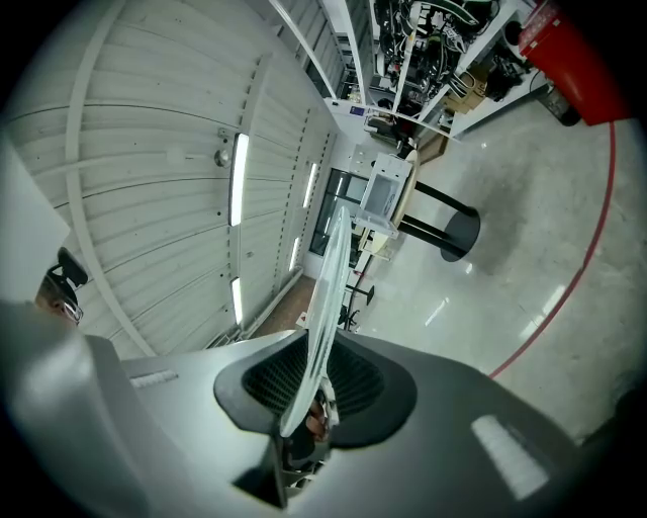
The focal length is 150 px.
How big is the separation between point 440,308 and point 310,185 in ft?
13.425

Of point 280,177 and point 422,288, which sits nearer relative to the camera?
point 422,288

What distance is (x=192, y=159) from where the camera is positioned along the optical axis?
1.300m

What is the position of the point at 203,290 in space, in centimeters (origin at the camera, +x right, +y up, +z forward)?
(-210.4, -58.2, 230.1)

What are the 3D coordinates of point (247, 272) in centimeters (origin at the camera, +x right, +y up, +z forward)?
(-181.9, -35.1, 351.0)

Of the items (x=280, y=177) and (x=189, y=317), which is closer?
(x=189, y=317)

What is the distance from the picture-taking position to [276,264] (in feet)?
16.368

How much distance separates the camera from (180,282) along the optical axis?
5.829ft

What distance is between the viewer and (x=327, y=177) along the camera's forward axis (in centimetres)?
552.2

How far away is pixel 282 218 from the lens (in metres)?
4.179

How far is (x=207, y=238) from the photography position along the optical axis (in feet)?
6.747

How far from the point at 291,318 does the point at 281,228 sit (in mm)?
3029

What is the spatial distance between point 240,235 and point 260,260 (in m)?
1.533

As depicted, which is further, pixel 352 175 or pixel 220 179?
pixel 352 175

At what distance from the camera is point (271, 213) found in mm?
3588

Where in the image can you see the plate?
[327,303]

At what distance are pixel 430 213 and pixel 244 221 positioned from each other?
3.289m

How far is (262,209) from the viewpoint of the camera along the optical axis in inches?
124.17
